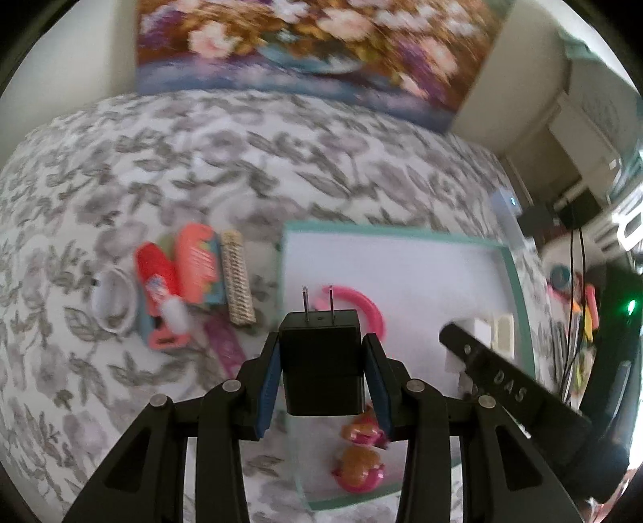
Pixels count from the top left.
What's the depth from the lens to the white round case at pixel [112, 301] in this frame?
6.5 inches
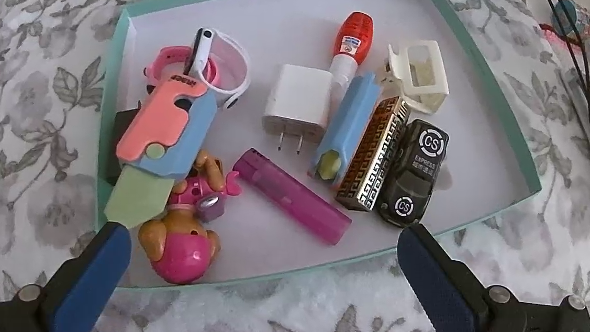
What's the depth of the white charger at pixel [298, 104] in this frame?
7.9 inches
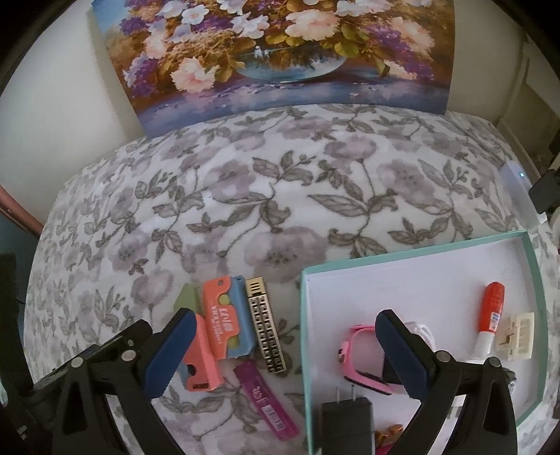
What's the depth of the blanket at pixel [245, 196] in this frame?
9.3 inches
